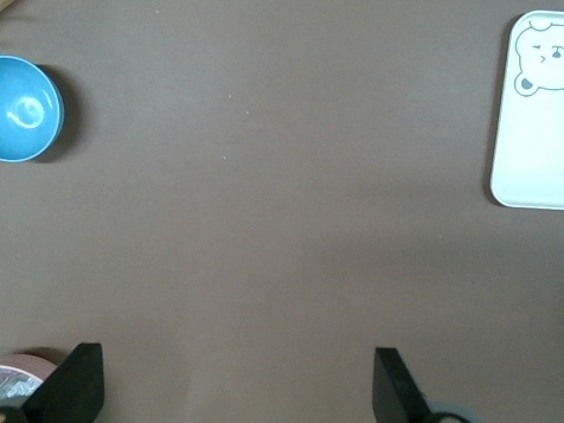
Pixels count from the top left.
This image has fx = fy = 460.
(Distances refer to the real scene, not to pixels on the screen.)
distance between the spot at (x=320, y=62) and the spot at (x=468, y=313):
0.428 meters
distance between the spot at (x=198, y=268) and the spot at (x=184, y=171):
0.144 meters
distance between the spot at (x=145, y=116) and the spot at (x=443, y=256):
0.474 meters
the spot at (x=145, y=116) z-depth:
0.633 meters
the spot at (x=198, y=268) z-depth:
0.674 meters
